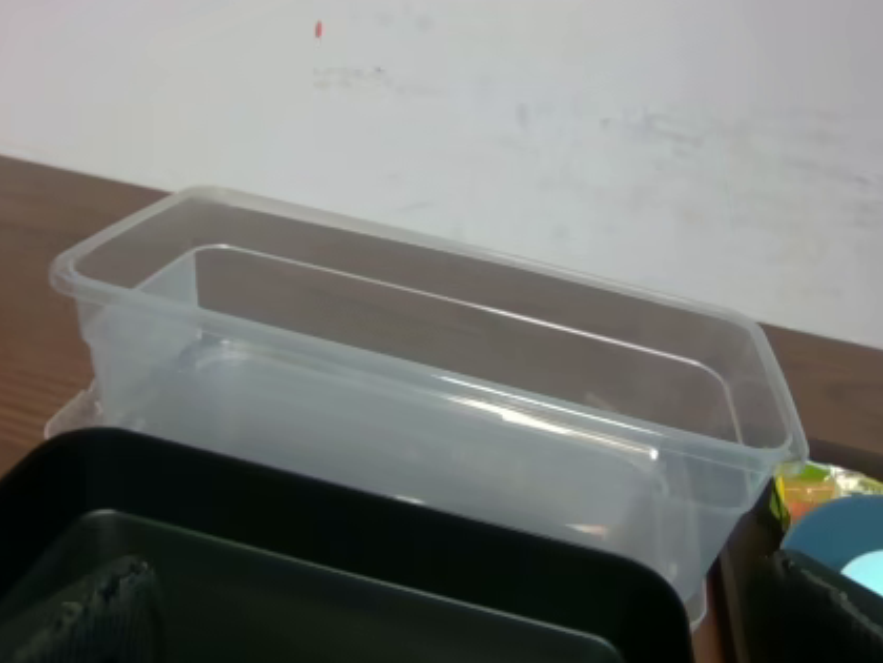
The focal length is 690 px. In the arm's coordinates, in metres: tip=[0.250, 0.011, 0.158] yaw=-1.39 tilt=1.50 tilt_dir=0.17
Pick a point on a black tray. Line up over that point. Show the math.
Black tray: at (366, 609)
Spot straight below the gripper: below the image
Offset right in the image ≈ -0.003 m
Offset up in the image ≈ 0.125 m
Image right, in the arm's axes = (cos(yaw), sin(yaw)) = (cos(-1.39), sin(-1.39)) = (0.180, -0.984)
Image up, in the arm's axes = (-sin(yaw), cos(yaw)) = (0.984, 0.180)
Move = offset right × image right + offset up × image up = -0.003 × (0.180, -0.984) + 0.125 × (0.984, 0.180) = (0.122, 0.025) m
Goal = tip + move = (0.250, 0.011) + (0.122, 0.025) = (0.372, 0.036) m
Distance to move = √(0.122² + 0.025²) = 0.125 m
Lined up already (within 0.02 m)? 0.125 ≥ 0.02, so no
